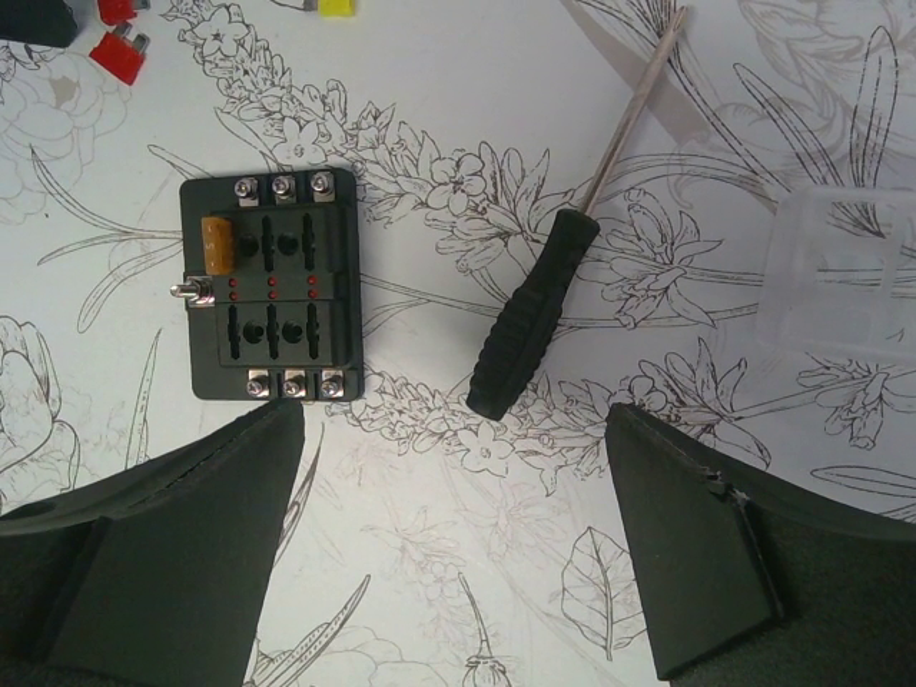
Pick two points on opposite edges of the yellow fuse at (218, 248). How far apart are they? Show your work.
Real size ~ 1.9 cm
Edge pixels: (218, 218), (218, 275)
Size in pixels = 275 - 218 = 57 px
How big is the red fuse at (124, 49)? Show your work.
Real size ~ 1.8 cm
Edge pixels: (109, 70), (137, 34)
Size in pixels = sqrt((137 - 109)**2 + (70 - 34)**2) = 46 px
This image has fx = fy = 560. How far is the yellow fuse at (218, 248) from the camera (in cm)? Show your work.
Depth = focal length * real size / size in pixels = 560 * 1.9 / 57 = 18.7 cm
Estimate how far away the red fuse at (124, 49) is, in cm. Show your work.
Depth = focal length * real size / size in pixels = 560 * 1.8 / 46 = 21.9 cm
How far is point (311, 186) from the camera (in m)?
0.20
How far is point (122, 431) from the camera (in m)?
0.24
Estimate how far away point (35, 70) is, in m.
0.23
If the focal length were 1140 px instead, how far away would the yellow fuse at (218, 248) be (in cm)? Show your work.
Depth = focal length * real size / size in pixels = 1140 * 1.9 / 57 = 38.0 cm
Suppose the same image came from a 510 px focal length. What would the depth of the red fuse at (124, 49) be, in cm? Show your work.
Depth = focal length * real size / size in pixels = 510 * 1.8 / 46 = 20.0 cm
